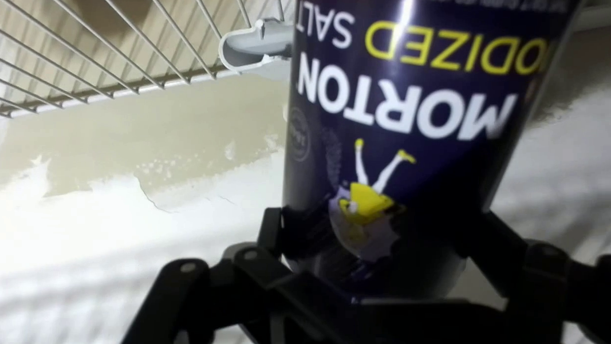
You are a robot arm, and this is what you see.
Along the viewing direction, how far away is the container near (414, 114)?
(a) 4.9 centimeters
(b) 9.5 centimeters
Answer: b
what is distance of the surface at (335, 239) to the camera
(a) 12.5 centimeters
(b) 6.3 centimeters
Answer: a
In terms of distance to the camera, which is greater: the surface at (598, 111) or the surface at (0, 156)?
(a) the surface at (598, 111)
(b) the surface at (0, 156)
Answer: b
